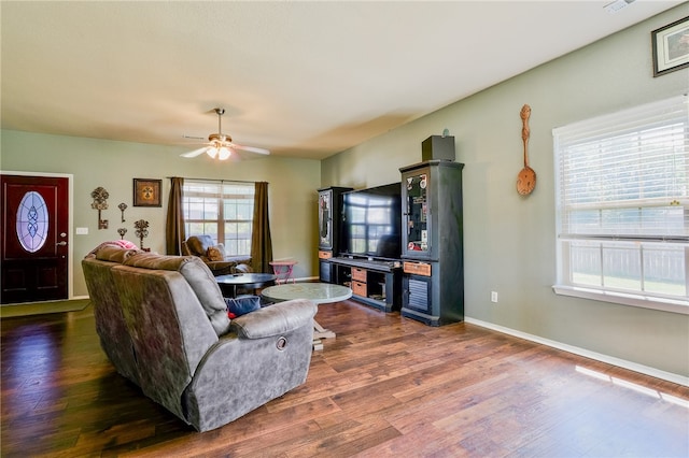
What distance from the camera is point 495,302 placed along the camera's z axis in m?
3.60

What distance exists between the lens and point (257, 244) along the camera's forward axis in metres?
6.60

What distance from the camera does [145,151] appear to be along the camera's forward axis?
585 cm

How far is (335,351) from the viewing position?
118 inches

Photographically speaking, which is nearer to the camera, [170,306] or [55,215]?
[170,306]

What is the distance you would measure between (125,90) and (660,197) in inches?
201

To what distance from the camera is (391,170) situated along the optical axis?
17.0 feet

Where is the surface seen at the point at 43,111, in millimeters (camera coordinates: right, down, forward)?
(-3874, -1518, 4180)

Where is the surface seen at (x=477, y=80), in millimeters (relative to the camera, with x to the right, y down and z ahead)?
(1403, -1574, 3426)

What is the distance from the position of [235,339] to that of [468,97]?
144 inches

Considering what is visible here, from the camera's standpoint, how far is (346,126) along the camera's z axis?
494 centimetres

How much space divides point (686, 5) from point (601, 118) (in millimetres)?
825

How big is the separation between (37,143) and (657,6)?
25.2 feet

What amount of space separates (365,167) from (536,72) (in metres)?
3.09

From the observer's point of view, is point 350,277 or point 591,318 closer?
point 591,318

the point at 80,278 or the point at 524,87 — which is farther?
the point at 80,278

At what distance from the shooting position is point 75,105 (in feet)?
13.1

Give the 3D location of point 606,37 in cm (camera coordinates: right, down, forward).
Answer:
(217, -159, 269)

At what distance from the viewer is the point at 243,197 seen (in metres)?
6.68

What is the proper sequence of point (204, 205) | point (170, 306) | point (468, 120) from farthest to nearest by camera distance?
point (204, 205) → point (468, 120) → point (170, 306)

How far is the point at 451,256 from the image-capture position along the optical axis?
385cm

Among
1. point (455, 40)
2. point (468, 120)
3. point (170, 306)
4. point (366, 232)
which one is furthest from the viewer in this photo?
point (366, 232)

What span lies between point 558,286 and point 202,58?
387 cm
